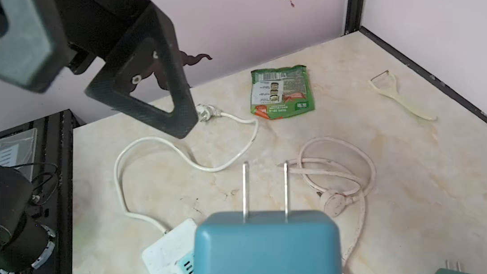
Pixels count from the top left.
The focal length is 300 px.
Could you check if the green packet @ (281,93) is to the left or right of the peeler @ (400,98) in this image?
left
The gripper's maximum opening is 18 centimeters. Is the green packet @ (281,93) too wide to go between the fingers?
Nope
